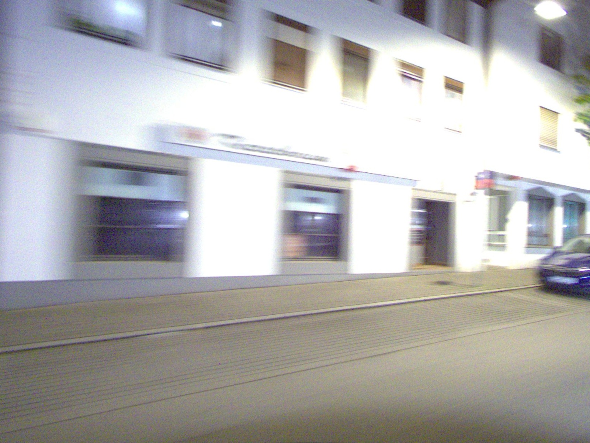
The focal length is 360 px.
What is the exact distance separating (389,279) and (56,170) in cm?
746

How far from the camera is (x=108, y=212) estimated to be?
7111mm

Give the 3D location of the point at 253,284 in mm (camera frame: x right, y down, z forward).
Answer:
(-908, 1339, 8100)

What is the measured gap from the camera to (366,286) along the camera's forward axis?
8.28m

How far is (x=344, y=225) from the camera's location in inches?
369

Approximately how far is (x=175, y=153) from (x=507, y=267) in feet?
37.1

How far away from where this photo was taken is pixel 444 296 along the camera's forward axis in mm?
7750

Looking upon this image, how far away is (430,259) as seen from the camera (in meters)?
11.7

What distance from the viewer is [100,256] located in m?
6.93

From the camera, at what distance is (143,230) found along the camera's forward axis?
7.41 meters

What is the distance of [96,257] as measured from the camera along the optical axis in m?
6.91

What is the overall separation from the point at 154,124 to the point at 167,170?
88 centimetres

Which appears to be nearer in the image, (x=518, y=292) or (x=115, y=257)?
(x=115, y=257)

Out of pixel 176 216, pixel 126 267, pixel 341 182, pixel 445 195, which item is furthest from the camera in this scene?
pixel 445 195

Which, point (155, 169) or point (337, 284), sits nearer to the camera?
point (155, 169)

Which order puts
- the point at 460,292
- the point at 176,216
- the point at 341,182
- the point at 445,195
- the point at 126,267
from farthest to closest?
the point at 445,195
the point at 341,182
the point at 460,292
the point at 176,216
the point at 126,267

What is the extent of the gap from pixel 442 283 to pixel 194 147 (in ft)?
21.6

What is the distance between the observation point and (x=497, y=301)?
24.0 ft

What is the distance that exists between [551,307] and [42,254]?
941 cm

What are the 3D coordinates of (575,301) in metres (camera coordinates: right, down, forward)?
(5.95, 1.63, 7.42)

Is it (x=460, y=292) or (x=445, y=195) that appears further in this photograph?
(x=445, y=195)

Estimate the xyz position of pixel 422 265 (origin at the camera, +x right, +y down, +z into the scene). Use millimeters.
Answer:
(3799, 1263, 10618)

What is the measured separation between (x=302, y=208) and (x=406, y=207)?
3318 millimetres
